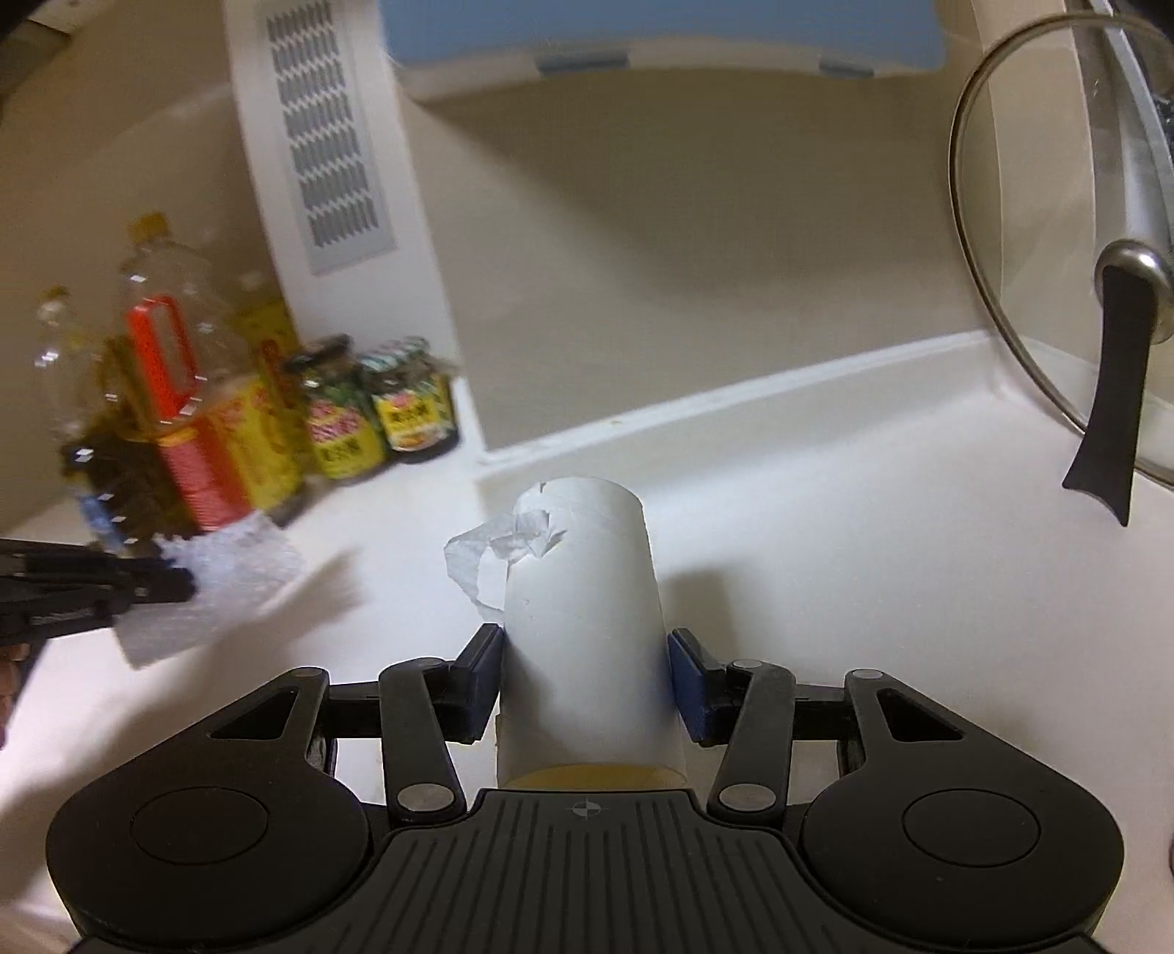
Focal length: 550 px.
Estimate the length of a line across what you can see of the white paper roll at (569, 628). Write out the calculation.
Actual size ~ 3.8 cm
Opposite edges: (507, 632), (662, 623)
Apparent size = sqrt((662 - 507)**2 + (632 - 623)**2) = 155 px
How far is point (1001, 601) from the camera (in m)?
0.220
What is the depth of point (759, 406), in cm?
34.0
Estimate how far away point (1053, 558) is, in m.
0.231
